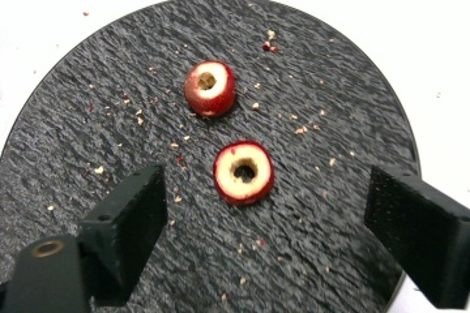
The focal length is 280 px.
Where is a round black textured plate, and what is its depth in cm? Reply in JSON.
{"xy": [294, 244], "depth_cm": 13.4}
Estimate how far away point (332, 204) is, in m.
0.14
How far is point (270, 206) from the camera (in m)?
0.14
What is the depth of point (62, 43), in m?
0.20
